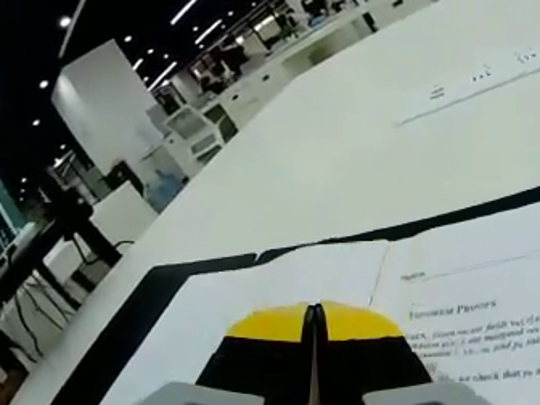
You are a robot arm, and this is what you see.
Question: The spot at pixel (x=264, y=270) or the spot at pixel (x=243, y=159), farther from camera?
Answer: spot at pixel (x=243, y=159)

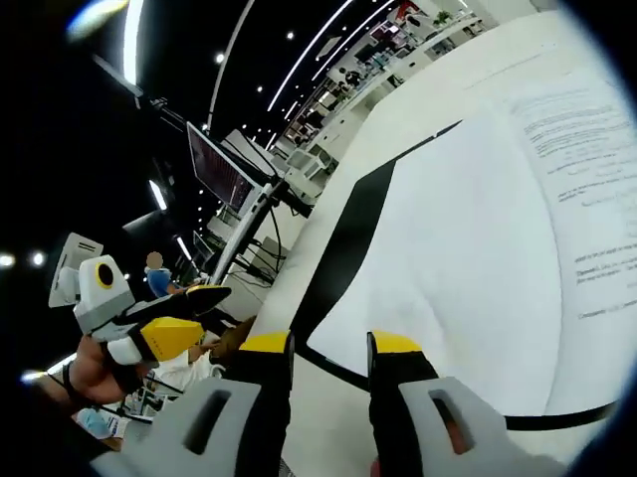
Question: The spot at pixel (x=422, y=241) or the spot at pixel (x=505, y=199), farther from camera?
Answer: spot at pixel (x=422, y=241)

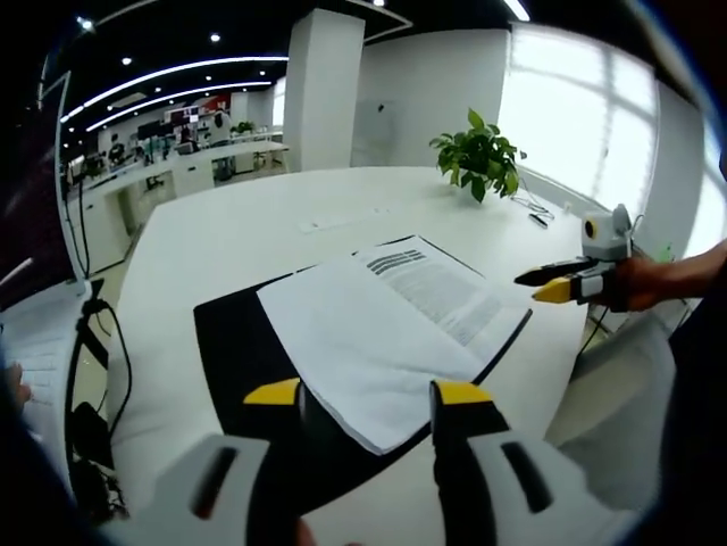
Question: The spot at pixel (x=386, y=423) or the spot at pixel (x=332, y=174), farther from camera?
Answer: spot at pixel (x=332, y=174)

